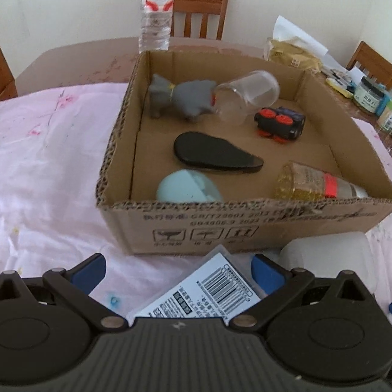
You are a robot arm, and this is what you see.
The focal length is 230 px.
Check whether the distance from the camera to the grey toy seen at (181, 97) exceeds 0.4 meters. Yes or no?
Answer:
no
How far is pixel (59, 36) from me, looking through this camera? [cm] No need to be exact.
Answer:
83 centimeters
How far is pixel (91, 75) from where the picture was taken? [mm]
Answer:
334 millimeters
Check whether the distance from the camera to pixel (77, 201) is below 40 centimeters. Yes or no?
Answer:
yes
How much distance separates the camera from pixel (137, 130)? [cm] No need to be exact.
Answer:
22 centimeters
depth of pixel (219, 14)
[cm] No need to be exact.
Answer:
85 centimeters
